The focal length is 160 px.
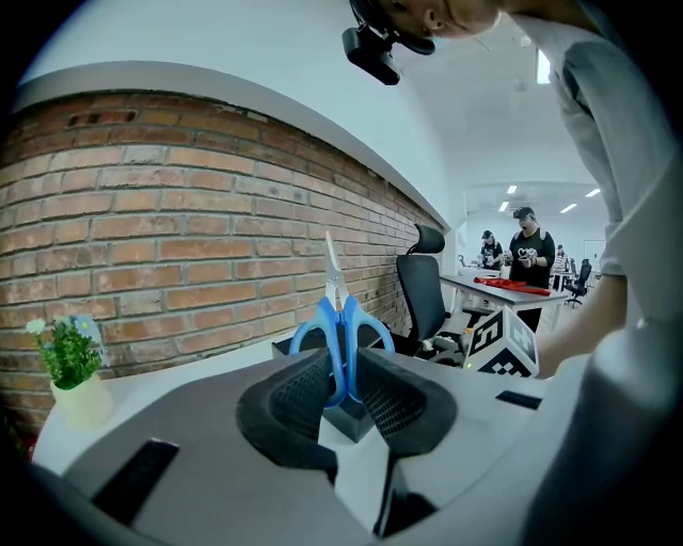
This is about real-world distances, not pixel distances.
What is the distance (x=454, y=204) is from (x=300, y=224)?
2.75 m

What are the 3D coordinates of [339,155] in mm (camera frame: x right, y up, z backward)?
(-14, 509, -633)

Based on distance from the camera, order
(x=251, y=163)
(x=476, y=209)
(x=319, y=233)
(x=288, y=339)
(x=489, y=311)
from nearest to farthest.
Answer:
(x=288, y=339), (x=251, y=163), (x=319, y=233), (x=489, y=311), (x=476, y=209)

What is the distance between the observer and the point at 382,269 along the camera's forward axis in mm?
945

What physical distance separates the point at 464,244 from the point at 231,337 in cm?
594.2

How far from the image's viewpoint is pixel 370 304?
0.87 m

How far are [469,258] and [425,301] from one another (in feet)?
15.75

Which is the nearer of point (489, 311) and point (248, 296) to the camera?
point (248, 296)

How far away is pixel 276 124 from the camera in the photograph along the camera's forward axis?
1.358ft

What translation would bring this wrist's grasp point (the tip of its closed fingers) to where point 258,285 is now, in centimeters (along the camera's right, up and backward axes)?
(-25.4, 0.3, -32.6)

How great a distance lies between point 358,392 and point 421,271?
990 millimetres

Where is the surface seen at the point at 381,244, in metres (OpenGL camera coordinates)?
(0.226, 0.138, -0.919)

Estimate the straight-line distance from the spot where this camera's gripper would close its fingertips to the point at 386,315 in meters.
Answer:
1.00

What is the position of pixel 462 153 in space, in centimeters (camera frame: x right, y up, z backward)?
(201.0, 194.0, -197.1)

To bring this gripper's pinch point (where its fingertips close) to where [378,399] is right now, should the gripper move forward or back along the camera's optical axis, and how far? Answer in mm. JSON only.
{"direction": "back", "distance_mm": 31}

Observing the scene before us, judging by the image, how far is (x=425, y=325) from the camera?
2.824 feet

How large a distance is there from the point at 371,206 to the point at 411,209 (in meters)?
0.62

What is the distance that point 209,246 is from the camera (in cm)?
33.5

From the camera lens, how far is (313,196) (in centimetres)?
55.5

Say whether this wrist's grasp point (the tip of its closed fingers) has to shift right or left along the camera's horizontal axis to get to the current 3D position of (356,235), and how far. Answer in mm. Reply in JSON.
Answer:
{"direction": "right", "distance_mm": 59}

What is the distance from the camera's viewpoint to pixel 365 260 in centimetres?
81.1

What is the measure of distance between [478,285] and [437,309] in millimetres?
683

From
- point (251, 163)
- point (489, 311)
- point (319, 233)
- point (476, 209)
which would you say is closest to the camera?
point (251, 163)

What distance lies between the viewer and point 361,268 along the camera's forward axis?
78.9 cm

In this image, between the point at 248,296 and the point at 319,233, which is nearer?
the point at 248,296

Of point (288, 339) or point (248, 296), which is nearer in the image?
point (288, 339)

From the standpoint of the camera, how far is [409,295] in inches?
32.59
